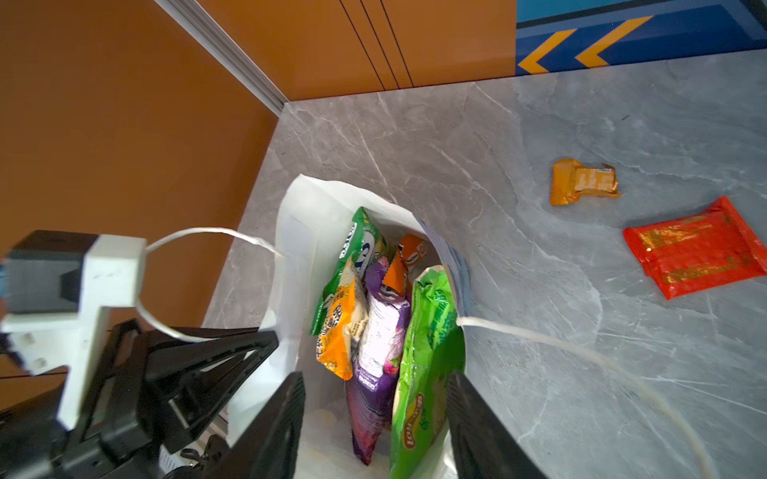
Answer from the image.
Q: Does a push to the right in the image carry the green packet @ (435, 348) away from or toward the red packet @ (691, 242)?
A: toward
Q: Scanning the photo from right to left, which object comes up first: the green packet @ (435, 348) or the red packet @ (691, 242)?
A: the red packet
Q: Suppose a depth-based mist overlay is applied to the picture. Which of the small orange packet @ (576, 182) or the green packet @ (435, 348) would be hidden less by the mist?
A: the green packet
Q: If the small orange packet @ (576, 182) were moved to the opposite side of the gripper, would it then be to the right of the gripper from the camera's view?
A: no
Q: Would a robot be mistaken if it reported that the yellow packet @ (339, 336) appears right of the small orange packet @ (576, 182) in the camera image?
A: yes
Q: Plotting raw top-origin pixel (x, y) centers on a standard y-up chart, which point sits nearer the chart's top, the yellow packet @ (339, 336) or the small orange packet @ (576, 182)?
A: the yellow packet
